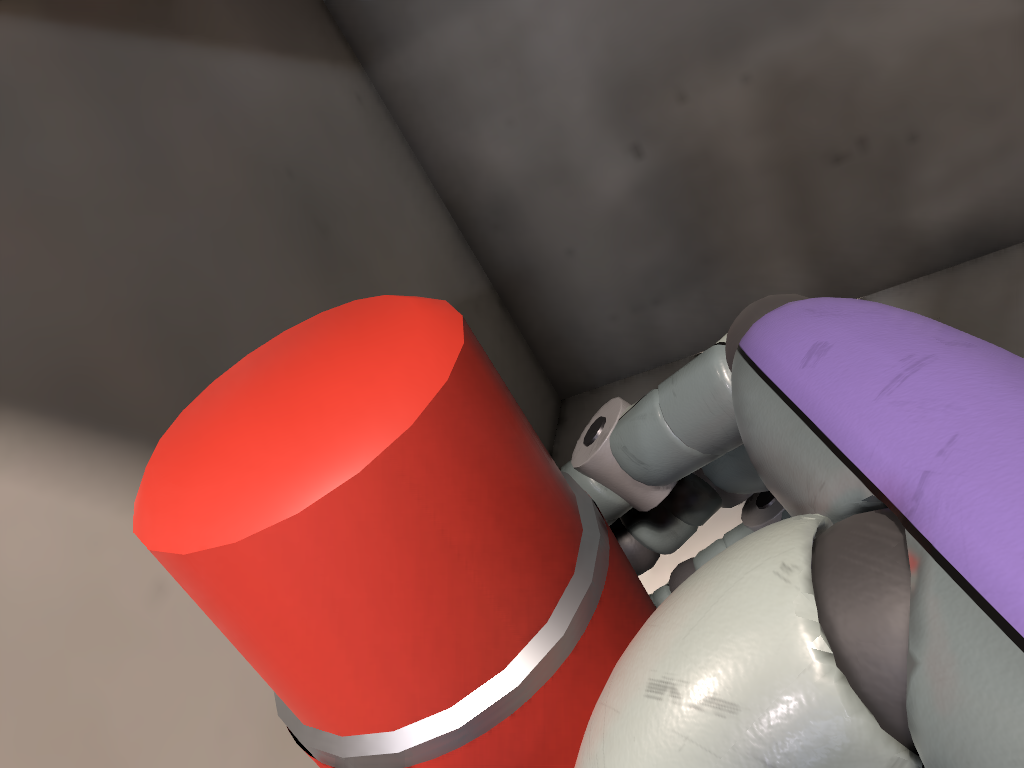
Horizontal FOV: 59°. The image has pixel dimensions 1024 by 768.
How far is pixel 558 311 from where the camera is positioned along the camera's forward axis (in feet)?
1.948

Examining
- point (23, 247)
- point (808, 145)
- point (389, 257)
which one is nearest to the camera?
point (23, 247)

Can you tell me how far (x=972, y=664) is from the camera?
6.4 cm

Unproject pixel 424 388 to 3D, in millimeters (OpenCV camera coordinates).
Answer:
(-11, 1, 116)

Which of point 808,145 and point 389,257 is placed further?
point 808,145

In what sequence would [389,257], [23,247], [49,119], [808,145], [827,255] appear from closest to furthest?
[23,247] → [49,119] → [389,257] → [808,145] → [827,255]

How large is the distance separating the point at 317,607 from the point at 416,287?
38.6cm

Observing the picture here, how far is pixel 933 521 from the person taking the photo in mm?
74

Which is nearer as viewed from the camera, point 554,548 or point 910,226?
point 554,548

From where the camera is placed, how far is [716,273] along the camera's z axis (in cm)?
56.1

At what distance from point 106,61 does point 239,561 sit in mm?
281

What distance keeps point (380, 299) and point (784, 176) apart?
1.414 feet

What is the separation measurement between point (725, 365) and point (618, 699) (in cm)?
6.1

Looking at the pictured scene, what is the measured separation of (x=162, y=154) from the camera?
1.108ft

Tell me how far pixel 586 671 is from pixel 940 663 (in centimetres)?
7.1

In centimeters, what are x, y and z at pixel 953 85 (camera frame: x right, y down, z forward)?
(23.5, -15.9, 47.7)

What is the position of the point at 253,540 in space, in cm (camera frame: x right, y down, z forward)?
(-3.1, 1.9, 10.9)

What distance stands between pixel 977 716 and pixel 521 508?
71 millimetres

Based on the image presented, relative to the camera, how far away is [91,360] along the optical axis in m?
0.277

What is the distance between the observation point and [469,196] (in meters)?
0.556

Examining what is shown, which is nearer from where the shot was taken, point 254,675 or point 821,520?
point 821,520

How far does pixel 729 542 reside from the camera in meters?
0.180

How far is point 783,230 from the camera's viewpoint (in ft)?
1.764
